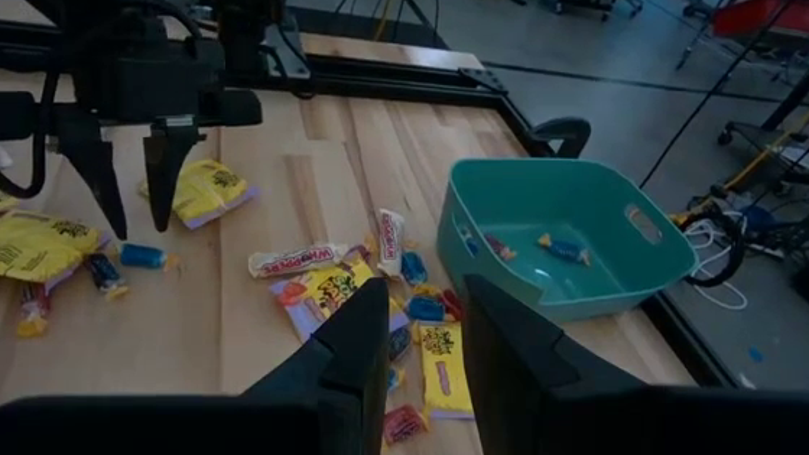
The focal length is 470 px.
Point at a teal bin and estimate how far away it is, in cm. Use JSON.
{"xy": [516, 200], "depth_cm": 47.6}
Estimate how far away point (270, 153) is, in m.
0.49
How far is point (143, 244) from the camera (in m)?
0.37
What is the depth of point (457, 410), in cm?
32.8
